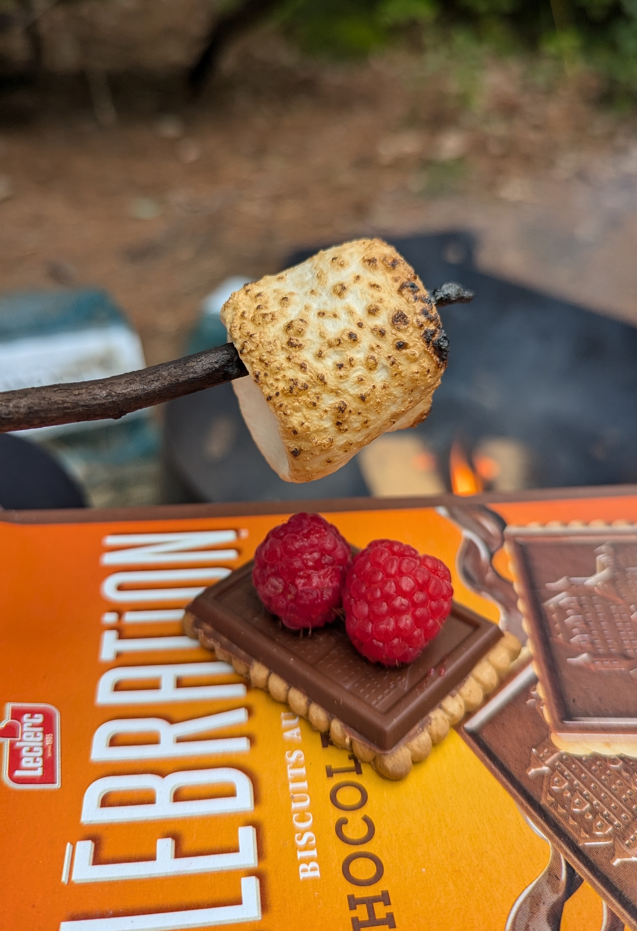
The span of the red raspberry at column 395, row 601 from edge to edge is two centimetres.
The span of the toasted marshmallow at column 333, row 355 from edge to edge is four centimetres.
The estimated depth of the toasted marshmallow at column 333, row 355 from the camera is twenty centimetres.
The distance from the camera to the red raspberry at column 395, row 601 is twenty-one centimetres.
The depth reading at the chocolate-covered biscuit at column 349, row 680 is twenty-two centimetres.
